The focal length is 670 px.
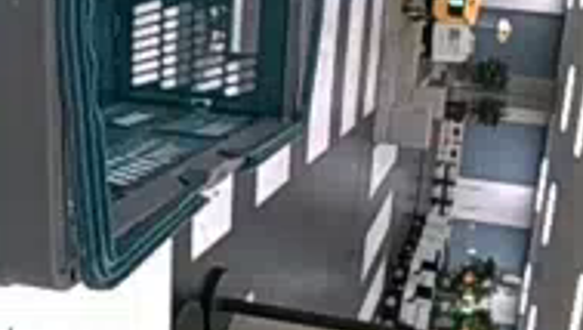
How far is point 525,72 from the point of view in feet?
34.315

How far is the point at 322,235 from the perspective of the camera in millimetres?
4953

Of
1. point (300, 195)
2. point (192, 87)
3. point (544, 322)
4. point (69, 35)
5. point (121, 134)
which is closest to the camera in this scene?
point (69, 35)

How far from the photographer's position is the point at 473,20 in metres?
6.902

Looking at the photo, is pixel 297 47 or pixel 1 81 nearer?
pixel 1 81

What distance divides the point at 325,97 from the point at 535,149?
709.4 cm

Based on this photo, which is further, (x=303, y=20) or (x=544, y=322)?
(x=544, y=322)

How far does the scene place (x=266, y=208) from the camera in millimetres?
3569

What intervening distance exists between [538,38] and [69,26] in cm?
1103.5

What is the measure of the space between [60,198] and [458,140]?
1103.6 centimetres

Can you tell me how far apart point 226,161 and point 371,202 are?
675.9cm

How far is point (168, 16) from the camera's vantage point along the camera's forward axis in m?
0.525

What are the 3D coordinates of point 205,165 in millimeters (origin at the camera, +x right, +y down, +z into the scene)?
(-47, 0, 379)

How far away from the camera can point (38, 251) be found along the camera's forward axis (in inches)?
9.25

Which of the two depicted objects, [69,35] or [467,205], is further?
[467,205]

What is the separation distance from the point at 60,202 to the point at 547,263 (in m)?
10.610

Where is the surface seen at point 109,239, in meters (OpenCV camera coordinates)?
(-0.066, 0.027, 0.250)

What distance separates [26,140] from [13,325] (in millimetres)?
274

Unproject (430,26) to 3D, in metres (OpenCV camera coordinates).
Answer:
(1.852, -1.848, 8.728)

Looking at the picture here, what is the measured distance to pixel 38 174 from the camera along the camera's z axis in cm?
23.0

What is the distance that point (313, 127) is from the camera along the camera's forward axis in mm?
4238

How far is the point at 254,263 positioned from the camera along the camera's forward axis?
3473 mm

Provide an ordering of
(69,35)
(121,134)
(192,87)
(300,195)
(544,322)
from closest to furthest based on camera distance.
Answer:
(69,35) < (121,134) < (192,87) < (300,195) < (544,322)
